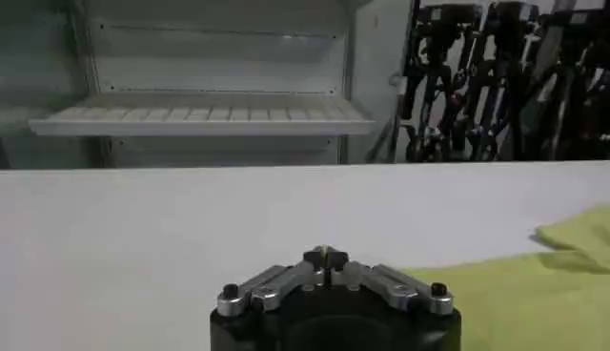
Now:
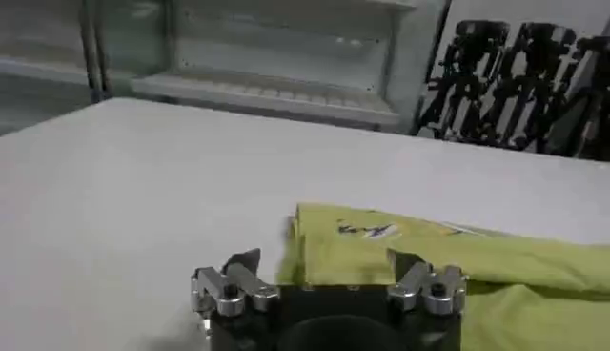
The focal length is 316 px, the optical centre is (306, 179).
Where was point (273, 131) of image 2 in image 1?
[229, 195]
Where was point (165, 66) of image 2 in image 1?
[84, 92]
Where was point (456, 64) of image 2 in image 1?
[423, 55]
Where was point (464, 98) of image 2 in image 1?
[437, 92]
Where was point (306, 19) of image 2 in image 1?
[249, 20]
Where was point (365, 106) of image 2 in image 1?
[333, 114]
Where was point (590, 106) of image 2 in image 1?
[562, 84]
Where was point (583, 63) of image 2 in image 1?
[547, 40]
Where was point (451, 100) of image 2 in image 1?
[424, 96]
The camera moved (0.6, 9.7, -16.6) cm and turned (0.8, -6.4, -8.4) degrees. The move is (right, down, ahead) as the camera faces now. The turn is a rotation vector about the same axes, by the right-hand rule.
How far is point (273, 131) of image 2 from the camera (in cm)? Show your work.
In image 1: (229, 195)
Lens distortion: small
With the camera's turn undone = (229, 195) rotated by (-0.8, 6.4, 8.4) degrees = (264, 190)
Parallax in y = 190 - 131 = 59 px
Pixels from centre = 190 - 179 = 11 px
Depth = (focal length * move down - pixels from centre * move ahead) / parallax = (316 * 9.7 - 11 * (-16.6)) / 59 = (3065.2 - (-182.6)) / 59 = 3247.8 / 59 = 55.0 cm
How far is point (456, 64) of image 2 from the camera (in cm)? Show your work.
In image 1: (423, 55)
Lens distortion: small
With the camera's turn undone = (423, 55) rotated by (-0.8, 6.4, 8.4) degrees = (482, 76)
Parallax in x = 482 - 456 = 26 px
Pixels from centre = 482 - 306 = 176 px
Depth = (focal length * move right - pixels from centre * move ahead) / parallax = (316 * 0.6 - 176 * (-16.6)) / 26 = (189.6 - (-2921.6)) / 26 = 3111.2 / 26 = 119.7 cm
